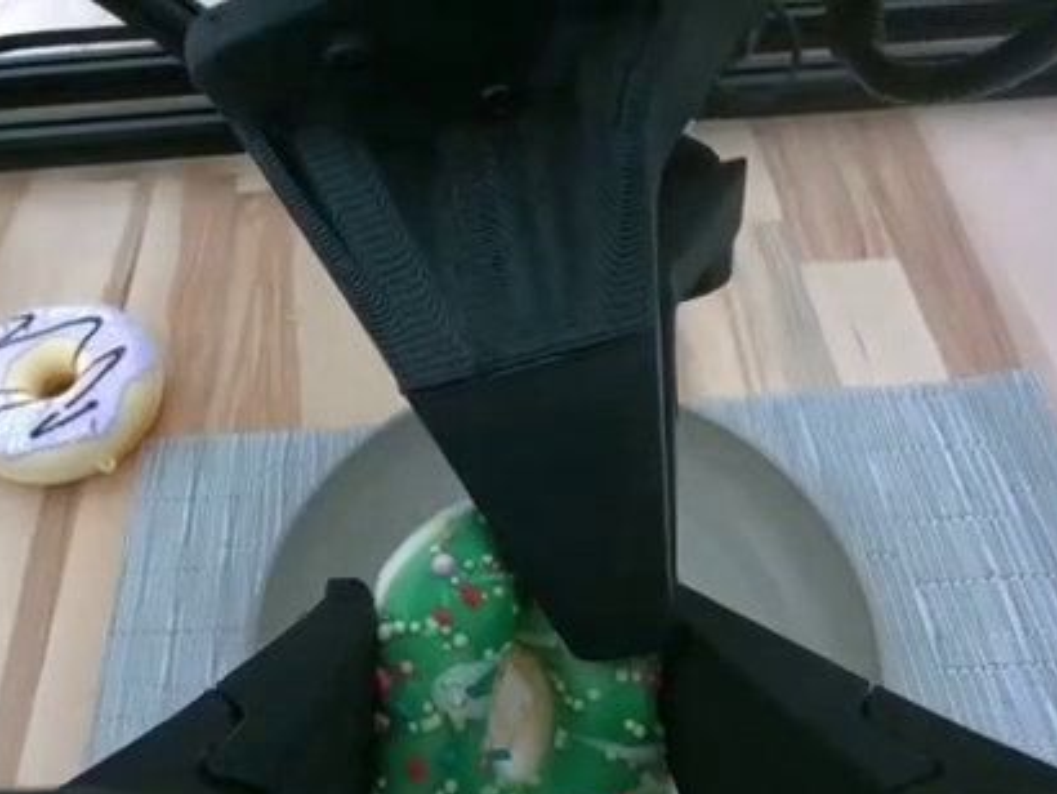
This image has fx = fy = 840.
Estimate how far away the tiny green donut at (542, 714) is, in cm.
9.5
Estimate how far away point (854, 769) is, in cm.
6.1
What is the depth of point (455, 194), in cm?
9.1
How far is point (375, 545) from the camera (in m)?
0.302
